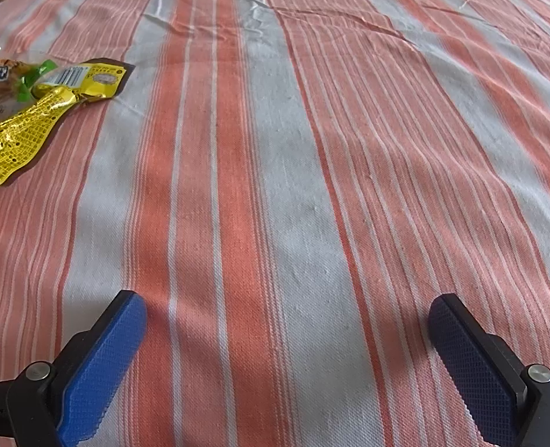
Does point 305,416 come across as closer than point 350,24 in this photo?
Yes

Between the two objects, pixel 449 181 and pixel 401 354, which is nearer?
pixel 401 354

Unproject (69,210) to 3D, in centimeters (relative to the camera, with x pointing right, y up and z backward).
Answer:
(-9.2, 0.4, -14.2)

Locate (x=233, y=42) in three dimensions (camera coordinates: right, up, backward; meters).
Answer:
(-0.027, 0.116, -0.209)

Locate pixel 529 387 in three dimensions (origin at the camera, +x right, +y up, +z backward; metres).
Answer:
(0.057, -0.038, -0.060)

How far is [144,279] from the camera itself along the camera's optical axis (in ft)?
0.409

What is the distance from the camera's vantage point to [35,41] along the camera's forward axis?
0.244 meters

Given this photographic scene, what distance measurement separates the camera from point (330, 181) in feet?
0.479

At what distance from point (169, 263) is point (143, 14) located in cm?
23.0

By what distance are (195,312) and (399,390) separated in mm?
72

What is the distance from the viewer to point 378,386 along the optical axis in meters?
0.102

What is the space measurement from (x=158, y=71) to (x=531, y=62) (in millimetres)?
270

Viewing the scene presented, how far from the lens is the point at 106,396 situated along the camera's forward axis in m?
0.080

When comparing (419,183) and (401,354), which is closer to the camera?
(401,354)

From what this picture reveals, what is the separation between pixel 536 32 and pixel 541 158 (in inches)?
7.62

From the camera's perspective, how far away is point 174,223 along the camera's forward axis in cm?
13.7

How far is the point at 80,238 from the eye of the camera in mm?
134

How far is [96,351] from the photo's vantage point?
3.10 inches

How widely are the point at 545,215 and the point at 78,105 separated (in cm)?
25.5

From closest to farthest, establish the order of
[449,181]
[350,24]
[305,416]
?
[305,416] < [449,181] < [350,24]

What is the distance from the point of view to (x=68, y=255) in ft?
0.426

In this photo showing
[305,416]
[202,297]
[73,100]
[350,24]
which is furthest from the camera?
[350,24]

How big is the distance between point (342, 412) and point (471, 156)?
5.08 inches
